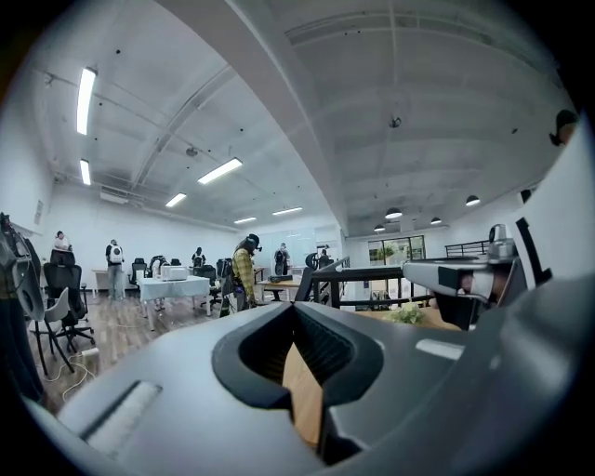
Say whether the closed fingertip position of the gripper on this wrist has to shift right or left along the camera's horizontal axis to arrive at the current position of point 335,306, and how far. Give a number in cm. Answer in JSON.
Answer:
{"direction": "right", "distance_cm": 29.4}

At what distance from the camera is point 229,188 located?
4719 millimetres

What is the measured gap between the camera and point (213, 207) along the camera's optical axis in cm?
605.9

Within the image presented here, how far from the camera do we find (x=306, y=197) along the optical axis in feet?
19.76

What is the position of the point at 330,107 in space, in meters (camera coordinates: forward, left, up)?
(2.009, -0.641, 2.382)

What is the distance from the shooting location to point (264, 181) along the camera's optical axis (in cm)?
461.9

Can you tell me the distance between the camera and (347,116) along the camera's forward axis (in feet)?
7.21

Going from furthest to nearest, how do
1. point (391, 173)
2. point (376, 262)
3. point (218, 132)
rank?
point (376, 262) > point (391, 173) > point (218, 132)

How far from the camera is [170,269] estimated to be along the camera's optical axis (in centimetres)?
192.2

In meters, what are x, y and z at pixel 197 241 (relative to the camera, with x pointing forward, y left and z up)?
(5.164, 4.104, -0.221)

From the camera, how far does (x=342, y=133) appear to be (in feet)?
8.69

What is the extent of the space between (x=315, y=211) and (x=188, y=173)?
16.623 feet

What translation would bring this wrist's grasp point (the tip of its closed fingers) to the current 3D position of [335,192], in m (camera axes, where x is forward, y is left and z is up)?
(2.362, -0.717, 0.850)

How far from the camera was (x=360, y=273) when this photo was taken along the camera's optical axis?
3.113 feet

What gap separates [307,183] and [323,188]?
2949mm

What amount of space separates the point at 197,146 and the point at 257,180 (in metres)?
2.20

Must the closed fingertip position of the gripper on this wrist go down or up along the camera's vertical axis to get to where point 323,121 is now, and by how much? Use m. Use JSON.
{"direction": "up", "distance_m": 2.377}

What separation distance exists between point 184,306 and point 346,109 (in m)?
5.66

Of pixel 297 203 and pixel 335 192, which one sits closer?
pixel 335 192

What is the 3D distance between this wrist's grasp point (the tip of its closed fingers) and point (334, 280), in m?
0.99

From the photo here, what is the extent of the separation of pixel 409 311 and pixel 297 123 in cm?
148.8

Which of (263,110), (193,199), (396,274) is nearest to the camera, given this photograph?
(396,274)

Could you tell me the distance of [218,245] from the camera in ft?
19.51

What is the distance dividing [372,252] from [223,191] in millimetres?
7265

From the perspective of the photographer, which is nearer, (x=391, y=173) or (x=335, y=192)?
(x=335, y=192)

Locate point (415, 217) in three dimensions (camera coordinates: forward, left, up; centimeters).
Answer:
(576.6, -598.8, 95.1)

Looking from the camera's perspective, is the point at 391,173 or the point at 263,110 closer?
the point at 263,110
